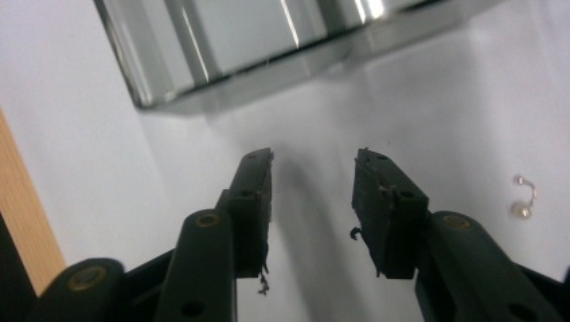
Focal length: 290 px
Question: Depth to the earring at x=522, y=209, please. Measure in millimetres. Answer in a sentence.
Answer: The depth of the earring at x=522, y=209 is 120 mm.

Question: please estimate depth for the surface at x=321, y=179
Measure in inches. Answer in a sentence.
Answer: Looking through the camera, the surface at x=321, y=179 is about 4.7 in away.

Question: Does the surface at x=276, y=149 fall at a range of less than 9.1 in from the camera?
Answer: yep

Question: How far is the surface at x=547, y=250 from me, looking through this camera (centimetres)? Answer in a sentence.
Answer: From where the picture was taken, the surface at x=547, y=250 is about 12.1 cm away.

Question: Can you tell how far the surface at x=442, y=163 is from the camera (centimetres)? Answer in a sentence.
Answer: From the lens, the surface at x=442, y=163 is about 11.8 cm away.

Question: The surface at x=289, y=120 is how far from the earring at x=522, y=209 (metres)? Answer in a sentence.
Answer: Taking depth into account, the earring at x=522, y=209 and the surface at x=289, y=120 are 0.103 m apart.

